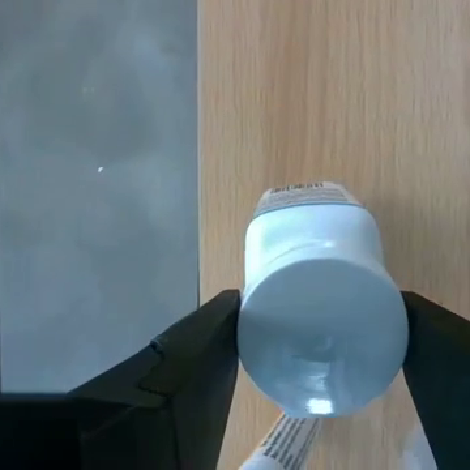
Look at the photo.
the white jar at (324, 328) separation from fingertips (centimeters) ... 1.9
